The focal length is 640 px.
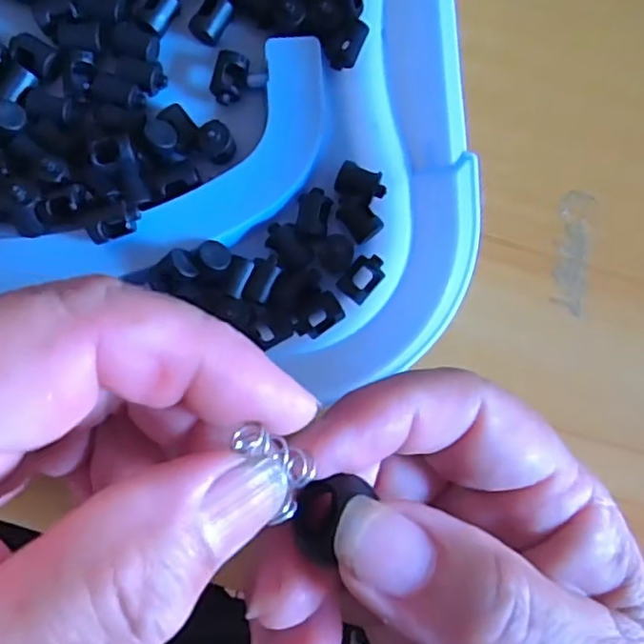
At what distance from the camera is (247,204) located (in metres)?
0.189

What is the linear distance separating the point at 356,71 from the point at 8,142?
0.351ft

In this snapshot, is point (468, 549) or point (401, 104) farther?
point (401, 104)

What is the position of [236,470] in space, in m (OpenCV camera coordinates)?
(-0.014, 0.024, 0.103)

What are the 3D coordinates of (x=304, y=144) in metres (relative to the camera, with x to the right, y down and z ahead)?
(-0.005, -0.053, 0.190)

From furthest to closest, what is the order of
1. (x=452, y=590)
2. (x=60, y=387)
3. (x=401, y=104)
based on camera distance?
1. (x=401, y=104)
2. (x=452, y=590)
3. (x=60, y=387)

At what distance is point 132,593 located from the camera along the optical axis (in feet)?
0.291

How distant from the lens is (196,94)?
0.655ft

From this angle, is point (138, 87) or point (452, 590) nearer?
point (452, 590)

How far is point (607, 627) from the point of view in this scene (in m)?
0.125

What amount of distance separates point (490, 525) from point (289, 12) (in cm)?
15.1

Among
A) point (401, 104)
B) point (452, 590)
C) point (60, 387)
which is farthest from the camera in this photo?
point (401, 104)

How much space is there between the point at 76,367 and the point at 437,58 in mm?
137

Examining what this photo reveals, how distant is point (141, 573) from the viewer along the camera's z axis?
9.0 centimetres

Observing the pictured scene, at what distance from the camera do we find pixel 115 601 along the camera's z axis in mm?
88

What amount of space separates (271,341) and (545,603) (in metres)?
0.100

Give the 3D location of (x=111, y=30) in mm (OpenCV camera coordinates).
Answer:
(-63, -87, 190)

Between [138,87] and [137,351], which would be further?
[138,87]

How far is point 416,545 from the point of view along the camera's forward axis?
116 mm

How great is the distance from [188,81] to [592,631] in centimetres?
18.1

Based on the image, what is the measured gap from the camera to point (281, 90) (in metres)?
0.190

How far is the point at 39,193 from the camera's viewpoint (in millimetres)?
181

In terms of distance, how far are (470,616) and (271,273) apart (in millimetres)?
109
